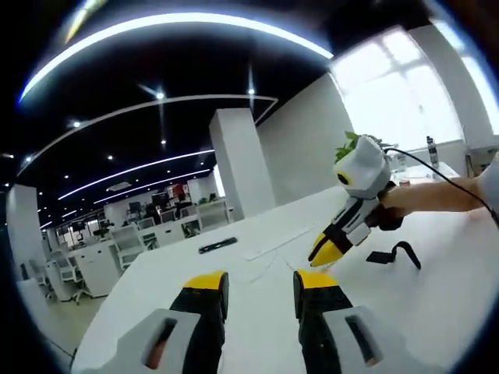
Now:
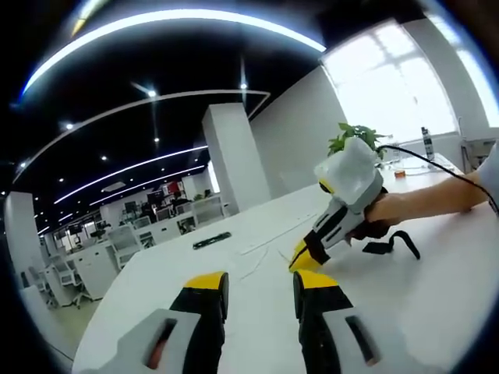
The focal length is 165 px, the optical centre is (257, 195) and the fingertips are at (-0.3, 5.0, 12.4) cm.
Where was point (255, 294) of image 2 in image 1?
[260, 299]
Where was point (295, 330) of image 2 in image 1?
[295, 331]
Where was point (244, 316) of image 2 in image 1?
[249, 320]
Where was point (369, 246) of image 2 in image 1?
[373, 256]
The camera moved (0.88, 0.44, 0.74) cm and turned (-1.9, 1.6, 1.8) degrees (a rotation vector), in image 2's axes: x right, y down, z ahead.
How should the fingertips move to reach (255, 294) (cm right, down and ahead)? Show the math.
Match in image 1: (260, 299)
Lens distortion: too large to triangulate
Depth ~ 22.6 cm
Right of the camera ~ -0.3 cm
Down from the camera ~ 15.7 cm
From the fingertips = (right, down, depth) - fingertips = (-0.3, 15.7, 22.6) - (-0.3, 5.0, 12.4) = (0.0, 10.7, 10.2) cm
Between the fingers? no
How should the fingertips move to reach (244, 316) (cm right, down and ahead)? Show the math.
Match in image 1: (249, 320)
Lens distortion: too large to triangulate
Depth ~ 18.0 cm
Right of the camera ~ -1.8 cm
Down from the camera ~ 16.6 cm
From the fingertips = (right, down, depth) - fingertips = (-1.8, 16.6, 18.0) - (-0.3, 5.0, 12.4) = (-1.5, 11.6, 5.6) cm
Between the fingers? no
